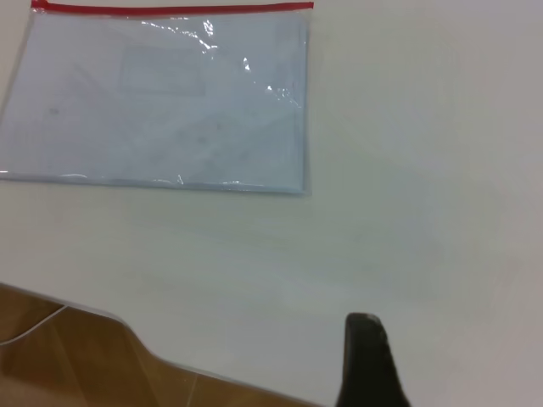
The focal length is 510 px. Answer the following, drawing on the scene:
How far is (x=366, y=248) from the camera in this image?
0.49 metres

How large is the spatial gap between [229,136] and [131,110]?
0.11m

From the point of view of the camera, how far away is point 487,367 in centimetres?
44.8

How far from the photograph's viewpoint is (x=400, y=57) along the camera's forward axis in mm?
594

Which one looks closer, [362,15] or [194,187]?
[194,187]

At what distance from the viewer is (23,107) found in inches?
21.31

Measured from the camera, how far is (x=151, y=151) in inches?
20.67

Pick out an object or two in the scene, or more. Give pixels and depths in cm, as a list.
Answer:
- bag (161,110): 54.6 cm

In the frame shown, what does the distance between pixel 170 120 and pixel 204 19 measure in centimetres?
14.6

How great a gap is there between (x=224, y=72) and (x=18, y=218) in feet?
0.85

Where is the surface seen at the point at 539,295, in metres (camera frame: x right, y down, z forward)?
(0.250, 0.081, 0.479)

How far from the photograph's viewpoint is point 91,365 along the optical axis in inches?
45.31

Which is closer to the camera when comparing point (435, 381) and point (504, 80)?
point (435, 381)

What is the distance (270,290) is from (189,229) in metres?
0.10

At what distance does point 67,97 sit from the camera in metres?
0.55

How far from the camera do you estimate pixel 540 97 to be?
579 millimetres

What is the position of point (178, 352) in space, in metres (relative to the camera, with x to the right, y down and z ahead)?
(-0.075, 0.123, 0.441)
